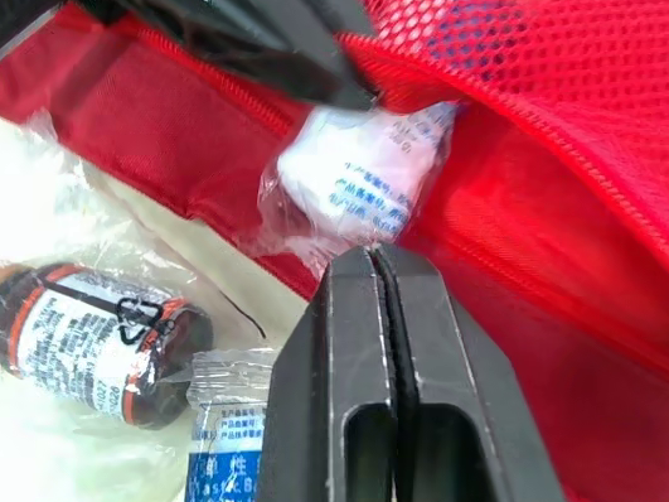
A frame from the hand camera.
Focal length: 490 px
Q: Depth difference? the point at [90, 66] vs. the point at [234, 312]. I need it in inches. A rough figure will do. Digits only.
A: 1
Q: From where this photo was taken, how far away is the point at [73, 115], in inches? A rough figure will do. Digits only.
A: 6
Q: Report the depth value at the point at [71, 337]. I need it in inches. A rough figure will do. Digits only.
A: 5
Q: what is distance of the point at [192, 384] to the camera
I need it in inches. A rough figure will do. Digits only.
A: 5
Q: the point at [242, 404] further than 3 inches from cam
Answer yes or no.
A: Yes.
Q: Where along the depth axis is the white packet at [354, 180], counting from the camera, in inches? A rough figure will do. Digits only.
A: 4
